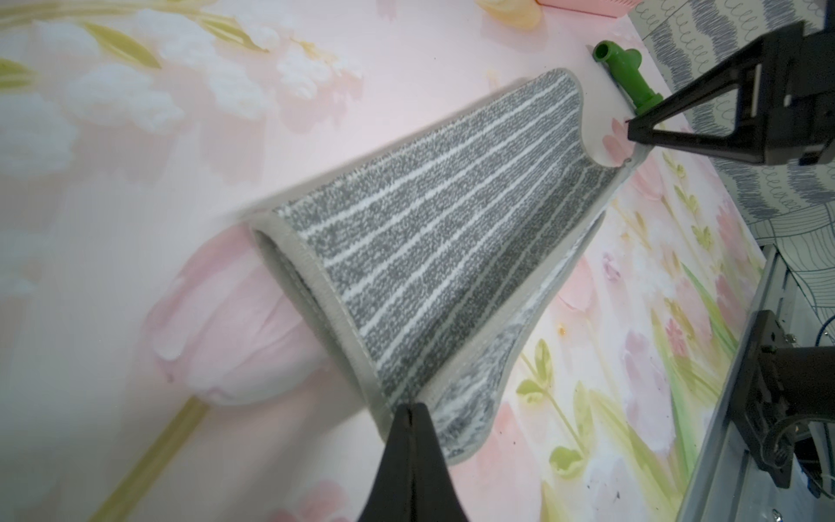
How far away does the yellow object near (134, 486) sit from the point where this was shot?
~3.4 inches
